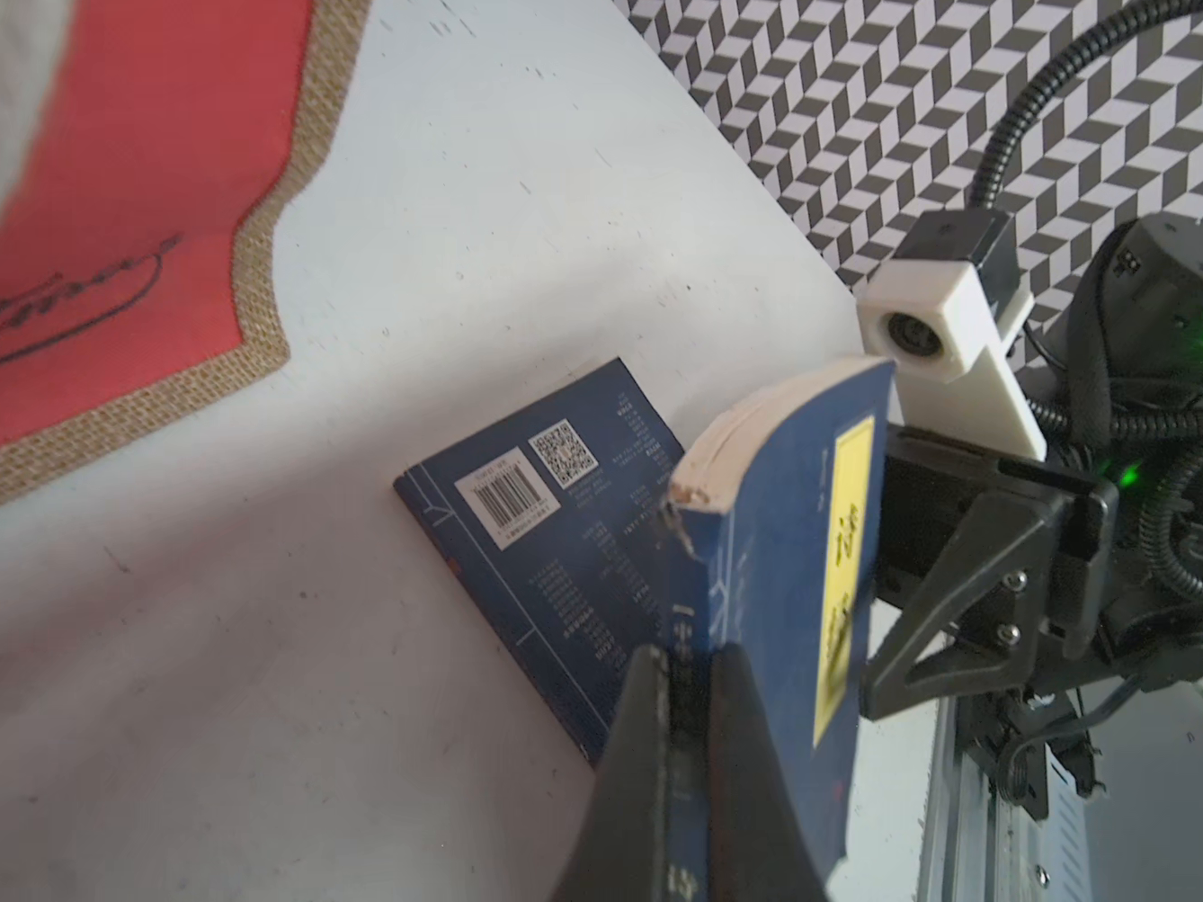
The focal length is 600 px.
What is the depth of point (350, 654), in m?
0.20
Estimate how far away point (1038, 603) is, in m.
0.19
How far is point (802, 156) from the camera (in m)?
0.68
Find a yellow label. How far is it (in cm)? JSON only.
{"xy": [849, 491], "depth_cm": 14.9}
